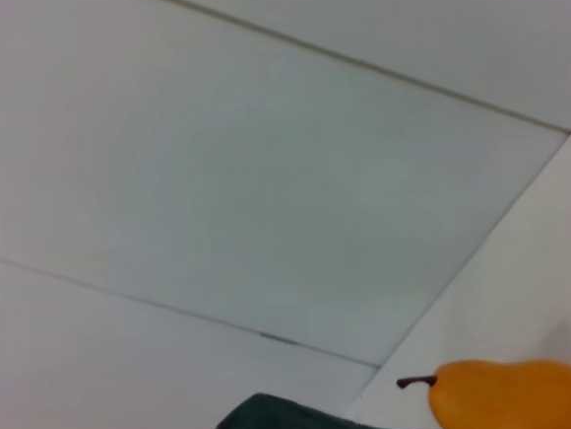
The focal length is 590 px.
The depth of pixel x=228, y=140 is 47.6 cm.
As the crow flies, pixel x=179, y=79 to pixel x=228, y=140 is 6.2 cm.
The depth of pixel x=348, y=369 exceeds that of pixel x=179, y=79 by 25.6 cm.
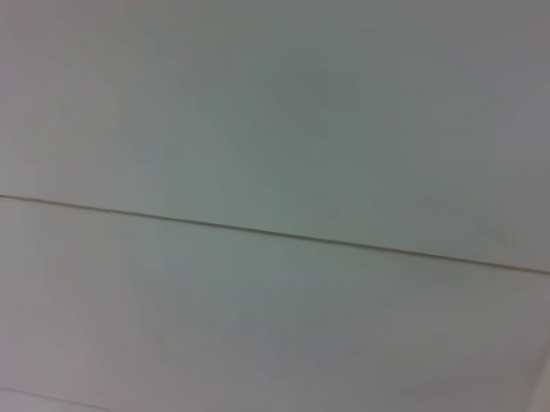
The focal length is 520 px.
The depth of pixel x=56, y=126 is 47.2 cm.
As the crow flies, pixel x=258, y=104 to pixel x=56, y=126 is 18.6 cm.
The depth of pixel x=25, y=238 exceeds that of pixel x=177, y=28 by 12.9 cm.
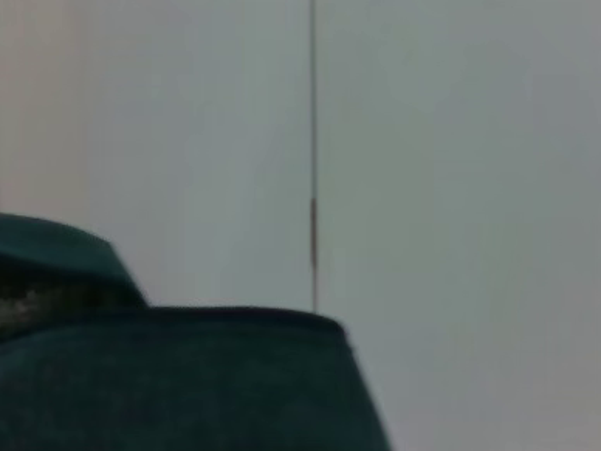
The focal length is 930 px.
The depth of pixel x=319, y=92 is 54.5 cm.
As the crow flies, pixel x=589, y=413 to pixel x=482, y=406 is 6.7 cm.
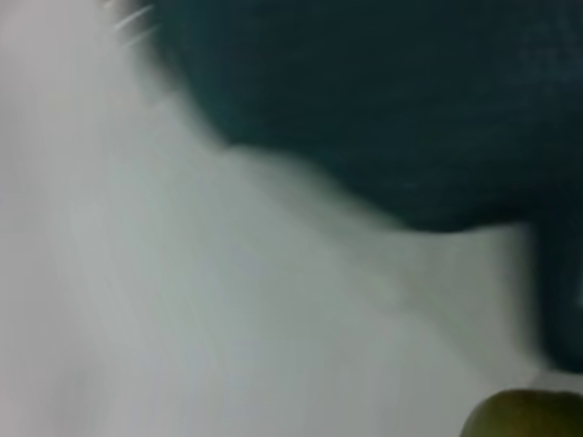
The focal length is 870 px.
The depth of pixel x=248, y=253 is 27.3 cm.
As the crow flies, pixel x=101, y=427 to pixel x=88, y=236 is 6.3 cm.
